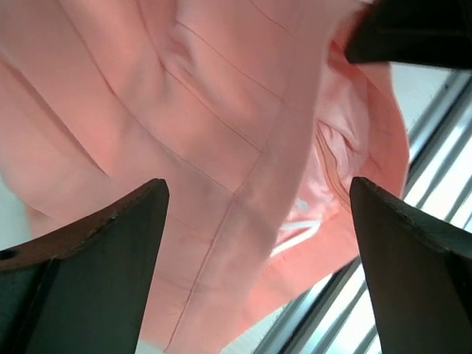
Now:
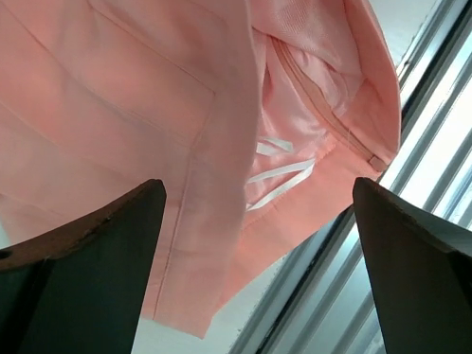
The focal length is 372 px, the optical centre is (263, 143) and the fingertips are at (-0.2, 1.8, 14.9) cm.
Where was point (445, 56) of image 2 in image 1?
[429, 149]
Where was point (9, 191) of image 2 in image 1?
[51, 212]
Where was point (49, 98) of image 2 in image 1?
[112, 137]
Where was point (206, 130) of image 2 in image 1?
[249, 180]
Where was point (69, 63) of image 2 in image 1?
[138, 109]
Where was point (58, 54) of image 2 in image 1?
[126, 101]
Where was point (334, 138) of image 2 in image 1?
[339, 203]
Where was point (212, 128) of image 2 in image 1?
[256, 179]
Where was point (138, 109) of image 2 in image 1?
[192, 157]
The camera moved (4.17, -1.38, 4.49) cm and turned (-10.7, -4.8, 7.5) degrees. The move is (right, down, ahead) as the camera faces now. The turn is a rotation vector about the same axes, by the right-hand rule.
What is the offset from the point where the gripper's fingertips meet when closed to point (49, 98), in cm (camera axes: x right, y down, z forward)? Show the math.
Match in image 1: (112, 137)
Lens distortion: small
Corrected for the turn = (112, 137) rotated by (10.7, 4.8, -7.5) degrees = (141, 86)
Disparity in x = 141 − 49 = 92 px
Pixels from centre = 141 − 263 = -122 px
Depth = (focal length × move right − pixels from centre × move ahead) / disparity = (372 × 4.17 − (-122) × 4.49) / 92 = (1551.24 − (-547.78)) / 92 = 2099.02 / 92 = 22.8 cm
Right of the camera = (x − centre x) × depth / focal length = (49 − 263) × 22.8 / 372 = -13.1 cm
Down from the camera = (y − centre y) × depth / focal length = (98 − 143) × 22.8 / 372 = -2.8 cm
From the fingertips = (right, down, depth) − fingertips = (-13.1, -2.8, 22.8) − (-0.2, 1.8, 14.9) = (-12.9, -4.6, 7.9) cm
Between the fingers? no
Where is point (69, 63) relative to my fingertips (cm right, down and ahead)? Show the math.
Match in image 1: (138, 109)
Lens distortion: small
Corrected for the turn = (138, 109) rotated by (10.7, 4.8, -7.5) degrees = (161, 54)
Disparity in x = 161 − 69 = 92 px
Pixels from centre = 161 − 263 = -102 px
Depth = (focal length × move right − pixels from centre × move ahead) / disparity = (372 × 4.17 − (-102) × 4.49) / 92 = (1551.24 − (-457.98)) / 92 = 2009.22 / 92 = 21.8 cm
Right of the camera = (x − centre x) × depth / focal length = (69 − 263) × 21.8 / 372 = -11.4 cm
Down from the camera = (y − centre y) × depth / focal length = (63 − 143) × 21.8 / 372 = -4.7 cm
From the fingertips = (right, down, depth) − fingertips = (-11.4, -4.7, 21.8) − (-0.2, 1.8, 14.9) = (-11.2, -6.5, 6.9) cm
Between the fingers? no
